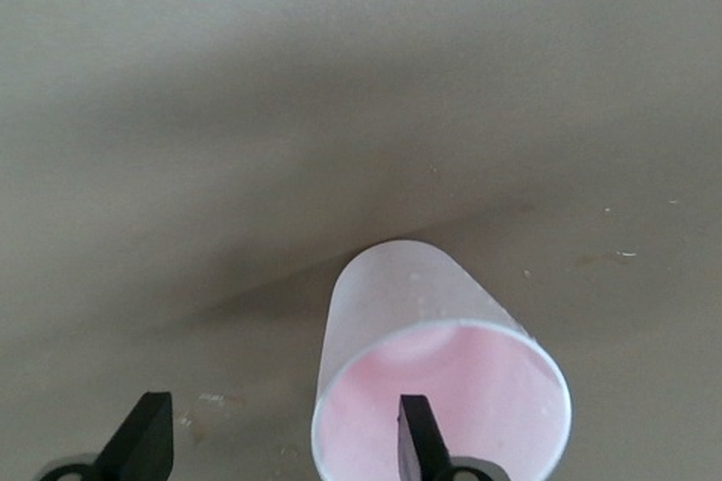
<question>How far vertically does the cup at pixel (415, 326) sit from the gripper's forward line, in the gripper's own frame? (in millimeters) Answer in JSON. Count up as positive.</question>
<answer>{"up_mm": 29}</answer>
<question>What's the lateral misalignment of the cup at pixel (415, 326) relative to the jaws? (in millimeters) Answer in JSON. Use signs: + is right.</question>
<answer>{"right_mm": 36}</answer>
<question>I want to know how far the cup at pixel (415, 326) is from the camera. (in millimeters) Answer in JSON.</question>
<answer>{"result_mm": 159}</answer>
